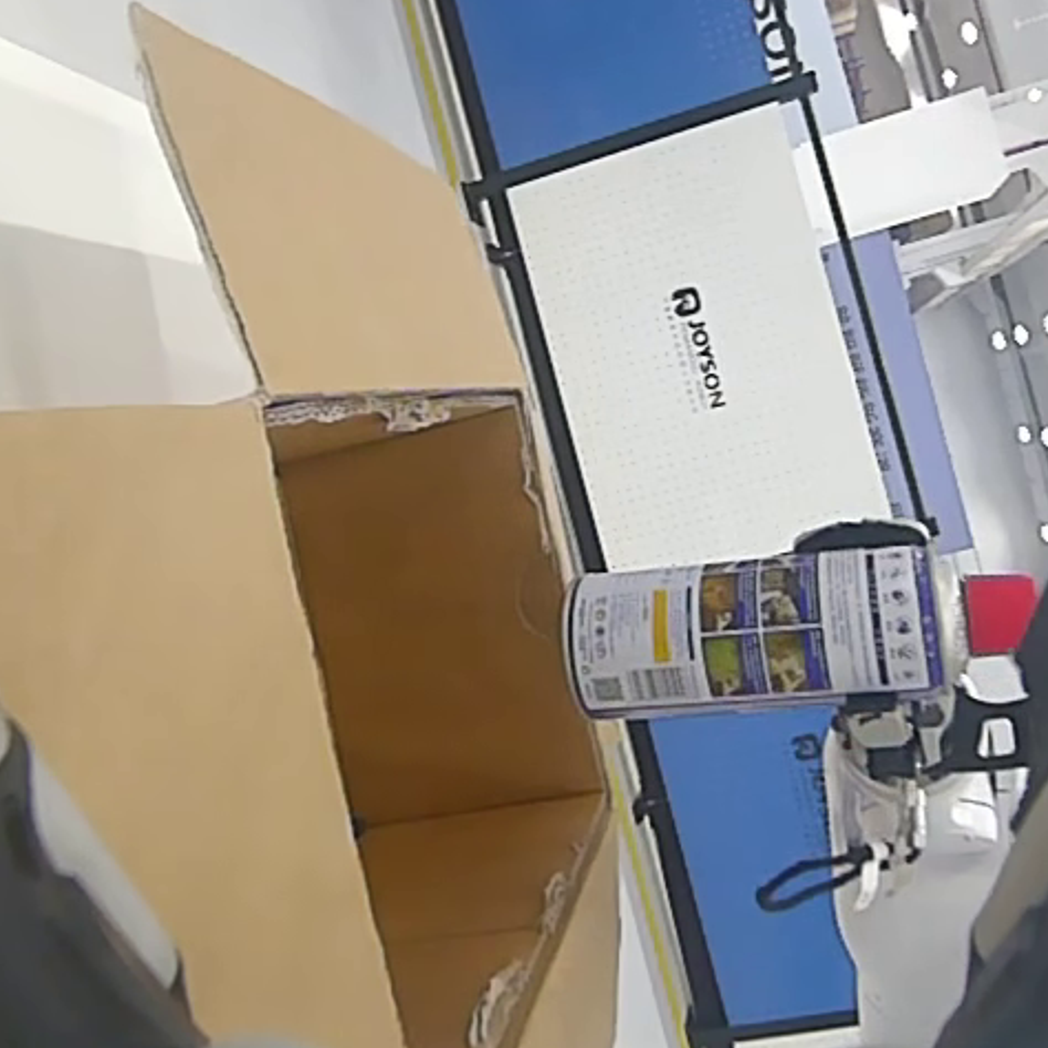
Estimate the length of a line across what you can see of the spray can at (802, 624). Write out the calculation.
Real size ≈ 6.2 cm
Edges: (798, 552), (807, 704)
Apparent size = √((807 - 798)² + (704 - 552)²) = 152 px
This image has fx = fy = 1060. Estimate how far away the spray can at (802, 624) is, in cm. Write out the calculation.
Distance from the camera = focal length · real size / apparent size = 1060 · 6.2 / 152 = 43.2 cm
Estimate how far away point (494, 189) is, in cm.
342.5
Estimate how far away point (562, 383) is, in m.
3.41
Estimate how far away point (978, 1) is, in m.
6.22
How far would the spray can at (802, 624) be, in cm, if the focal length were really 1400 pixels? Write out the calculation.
Distance from the camera = focal length · real size / apparent size = 1400 · 6.2 / 152 = 57.1 cm
